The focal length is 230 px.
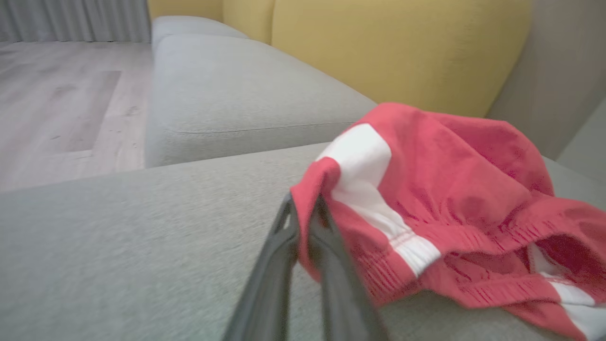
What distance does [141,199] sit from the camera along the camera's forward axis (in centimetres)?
18.6

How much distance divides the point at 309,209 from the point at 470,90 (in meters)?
0.699

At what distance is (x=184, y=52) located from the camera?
72.9cm

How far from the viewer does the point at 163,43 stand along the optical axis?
0.961 metres

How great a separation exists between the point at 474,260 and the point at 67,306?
23.7cm

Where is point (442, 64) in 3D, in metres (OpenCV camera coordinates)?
(0.330, -0.274, 0.535)

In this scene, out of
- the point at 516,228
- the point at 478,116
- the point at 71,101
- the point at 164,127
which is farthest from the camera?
the point at 71,101

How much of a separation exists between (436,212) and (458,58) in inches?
21.84

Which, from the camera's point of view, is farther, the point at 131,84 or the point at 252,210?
the point at 131,84

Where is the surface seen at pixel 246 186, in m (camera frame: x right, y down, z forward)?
(-0.052, 0.005, 0.214)

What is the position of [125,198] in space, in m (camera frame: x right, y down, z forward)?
(-0.145, 0.015, 0.185)

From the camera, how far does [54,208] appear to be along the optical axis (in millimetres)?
167

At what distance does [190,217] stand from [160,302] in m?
0.066

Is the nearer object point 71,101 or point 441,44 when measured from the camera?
point 441,44

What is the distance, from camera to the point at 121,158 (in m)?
0.847

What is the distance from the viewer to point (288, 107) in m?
0.471

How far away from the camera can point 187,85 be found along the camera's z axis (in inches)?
19.15

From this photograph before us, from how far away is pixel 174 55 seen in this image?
719mm

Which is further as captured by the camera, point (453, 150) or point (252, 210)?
point (252, 210)

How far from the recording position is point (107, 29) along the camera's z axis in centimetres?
240.0

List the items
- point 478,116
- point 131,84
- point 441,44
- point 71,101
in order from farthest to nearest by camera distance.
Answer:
1. point 131,84
2. point 71,101
3. point 478,116
4. point 441,44

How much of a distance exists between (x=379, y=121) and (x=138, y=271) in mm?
161

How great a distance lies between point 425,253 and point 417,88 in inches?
24.01
